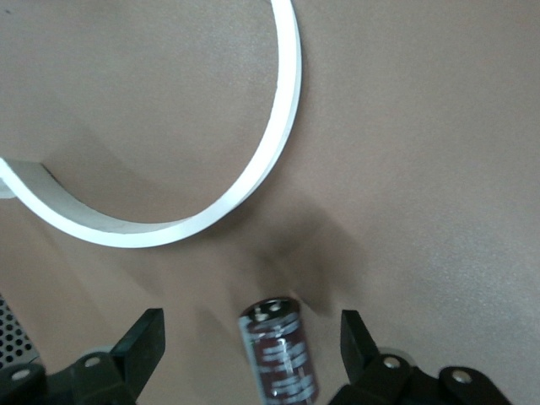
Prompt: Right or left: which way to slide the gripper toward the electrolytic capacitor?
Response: right

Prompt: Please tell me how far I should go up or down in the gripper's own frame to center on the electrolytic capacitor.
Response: 0.2 cm down

